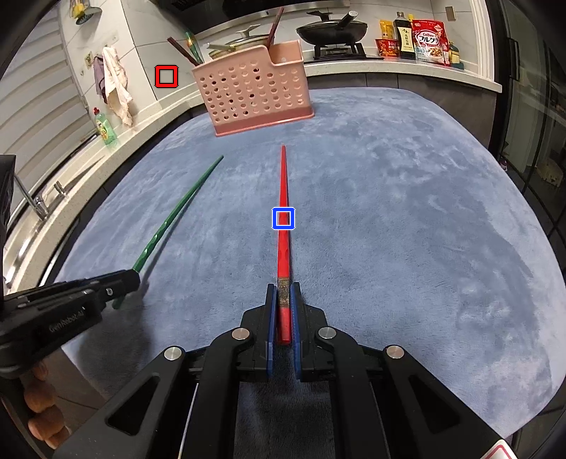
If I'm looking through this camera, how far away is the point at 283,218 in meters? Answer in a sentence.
From the lens, the point at 283,218 is about 0.171 meters away.
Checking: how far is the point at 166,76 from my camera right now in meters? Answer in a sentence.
Judging by eye, the point at 166,76 is 0.696 meters from the camera.
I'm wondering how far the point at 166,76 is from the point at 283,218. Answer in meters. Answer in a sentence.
The estimated distance from the point at 166,76 to the point at 283,218 is 1.051 meters.
